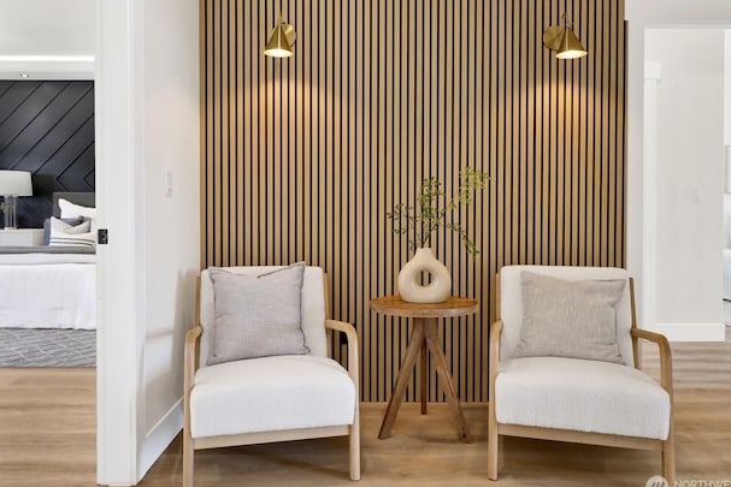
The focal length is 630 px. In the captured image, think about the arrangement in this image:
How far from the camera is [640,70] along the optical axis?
11.2 feet

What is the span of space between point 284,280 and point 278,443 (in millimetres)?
773

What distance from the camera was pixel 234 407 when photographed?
2389 mm

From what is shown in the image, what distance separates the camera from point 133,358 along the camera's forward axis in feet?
8.20

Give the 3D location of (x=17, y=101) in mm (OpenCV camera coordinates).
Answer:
(-4089, -1669, 7486)

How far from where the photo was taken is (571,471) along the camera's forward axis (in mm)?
2615

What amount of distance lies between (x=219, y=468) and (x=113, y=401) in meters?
0.53

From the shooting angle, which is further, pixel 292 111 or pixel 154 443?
pixel 292 111

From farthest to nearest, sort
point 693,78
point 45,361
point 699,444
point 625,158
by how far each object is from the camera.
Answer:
point 693,78 → point 45,361 → point 625,158 → point 699,444

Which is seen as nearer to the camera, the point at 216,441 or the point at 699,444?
the point at 216,441

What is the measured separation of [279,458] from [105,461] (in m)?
0.72

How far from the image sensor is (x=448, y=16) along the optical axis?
3.43m

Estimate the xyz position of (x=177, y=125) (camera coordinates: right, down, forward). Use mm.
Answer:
(-904, -568, 3057)

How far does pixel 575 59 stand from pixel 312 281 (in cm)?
187

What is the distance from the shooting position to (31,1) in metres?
5.15

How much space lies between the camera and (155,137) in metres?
2.73

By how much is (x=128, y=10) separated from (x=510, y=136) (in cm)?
201

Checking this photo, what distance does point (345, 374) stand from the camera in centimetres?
260

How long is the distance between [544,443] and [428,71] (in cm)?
201

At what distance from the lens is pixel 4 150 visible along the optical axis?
749 cm

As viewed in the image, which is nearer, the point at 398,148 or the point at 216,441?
the point at 216,441

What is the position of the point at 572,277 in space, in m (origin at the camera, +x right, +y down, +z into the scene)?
(1.04, 0.17, 3.15)

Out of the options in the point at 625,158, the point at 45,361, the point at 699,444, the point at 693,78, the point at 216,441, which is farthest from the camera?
the point at 693,78
